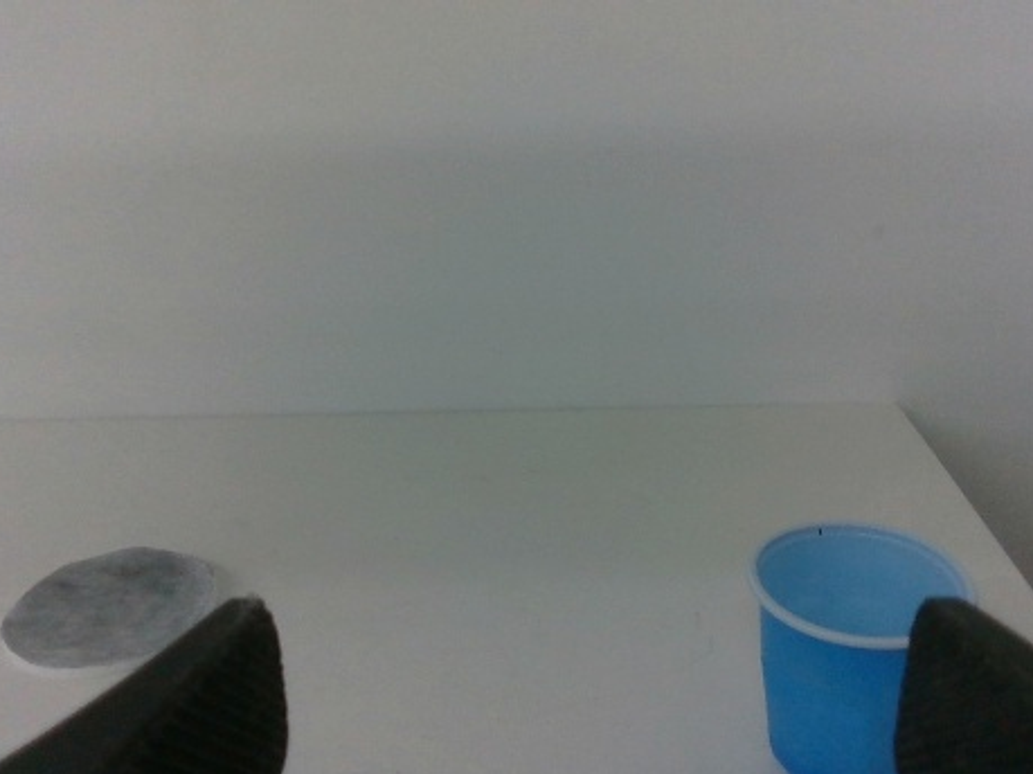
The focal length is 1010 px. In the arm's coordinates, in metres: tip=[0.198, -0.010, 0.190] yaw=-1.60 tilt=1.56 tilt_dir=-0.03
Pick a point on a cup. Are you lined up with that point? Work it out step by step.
Cup: pixel (842, 577)
Where the gripper would land if it went straight down: below the picture
Offset right in the picture ≈ 0.097 m
Offset up in the picture ≈ 0.219 m
Picture right, in the arm's axes = (cos(yaw), sin(yaw)) = (cos(-1.60), sin(-1.60)) = (-0.029, -1.000)
Picture up, in the arm's axes = (-sin(yaw), cos(yaw)) = (1.000, -0.029)
Move = offset right · picture right + offset up · picture up = 0.097 · (-0.029, -1.000) + 0.219 · (1.000, -0.029) = (0.216, -0.103) m
Target = tip + move = (0.198, -0.010) + (0.216, -0.103) = (0.414, -0.113) m
Distance to move = √(0.216² + (-0.103)²) = 0.239 m
Lined up (within 0.02 m)? 0.239 ≥ 0.02, so no
